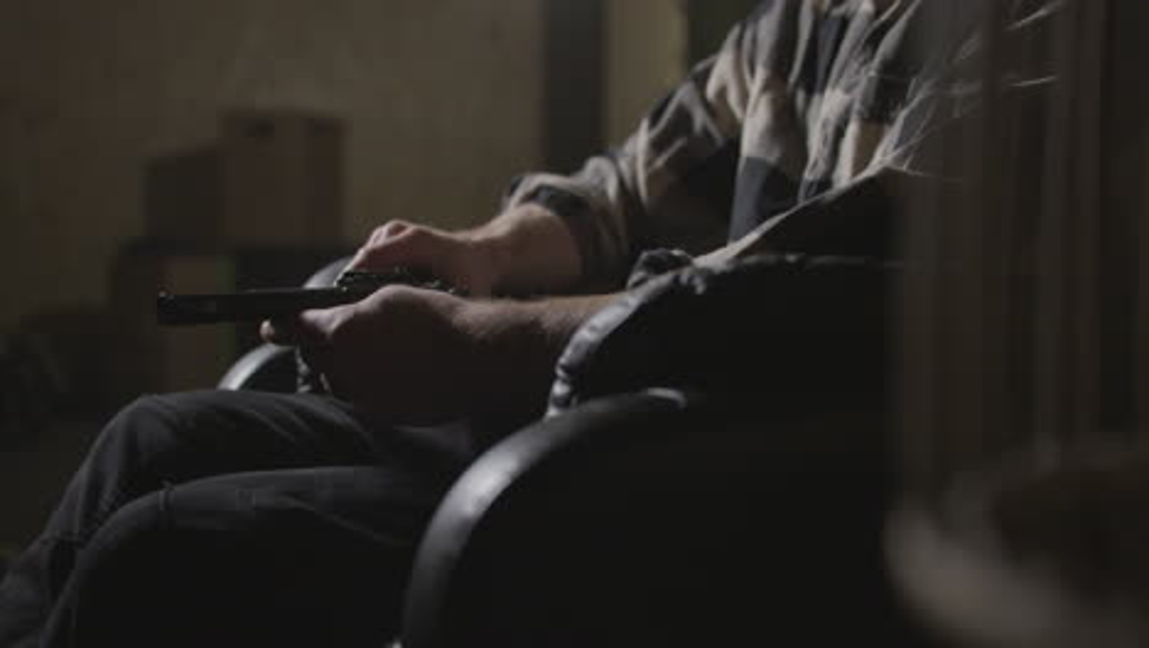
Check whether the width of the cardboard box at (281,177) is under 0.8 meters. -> Yes
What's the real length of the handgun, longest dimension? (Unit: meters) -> 0.26 meters.
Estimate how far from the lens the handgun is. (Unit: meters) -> Around 1.59 meters.
